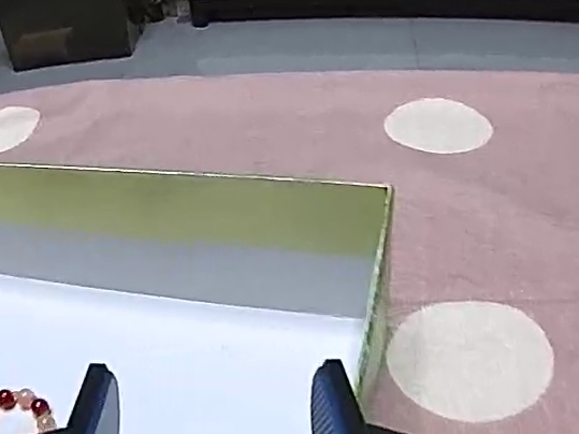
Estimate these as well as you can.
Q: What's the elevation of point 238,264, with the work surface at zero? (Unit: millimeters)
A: 29 millimeters
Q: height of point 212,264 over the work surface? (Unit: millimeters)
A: 28 millimeters
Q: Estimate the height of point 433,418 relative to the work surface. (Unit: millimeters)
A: 0 millimeters
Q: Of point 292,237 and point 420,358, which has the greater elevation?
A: point 292,237
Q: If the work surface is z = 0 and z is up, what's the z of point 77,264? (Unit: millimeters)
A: 19 millimeters
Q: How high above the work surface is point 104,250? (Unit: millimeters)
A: 29 millimeters
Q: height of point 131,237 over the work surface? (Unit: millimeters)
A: 39 millimeters
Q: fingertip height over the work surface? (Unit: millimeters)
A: 111 millimeters
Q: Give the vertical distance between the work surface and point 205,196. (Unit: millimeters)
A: 64 millimeters
